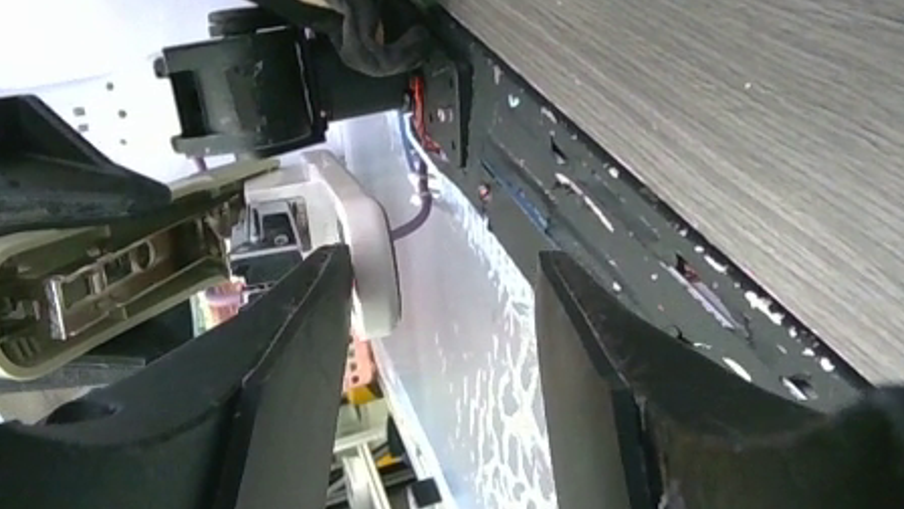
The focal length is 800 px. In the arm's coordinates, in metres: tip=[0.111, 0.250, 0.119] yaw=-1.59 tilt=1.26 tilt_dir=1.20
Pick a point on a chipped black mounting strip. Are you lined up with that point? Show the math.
Chipped black mounting strip: at (547, 188)
Spot straight below the gripper: (895, 163)
Offset right in the image ≈ -0.170 m
Offset up in the image ≈ -0.107 m
Image right, in the arm's axes = (cos(yaw), sin(yaw)) = (cos(-1.59), sin(-1.59)) = (-0.019, -1.000)
Image up, in the arm's axes = (-sin(yaw), cos(yaw)) = (1.000, -0.019)
Move = offset right · image right + offset up · image up = -0.170 · (-0.019, -1.000) + (-0.107) · (1.000, -0.019) = (-0.104, 0.172) m
Target = tip + move = (0.111, 0.250) + (-0.104, 0.172) = (0.007, 0.422) m
Length of the move = √((-0.104)² + 0.172²) = 0.201 m
Lined up (within 0.02 m)? 0.201 ≥ 0.02, so no
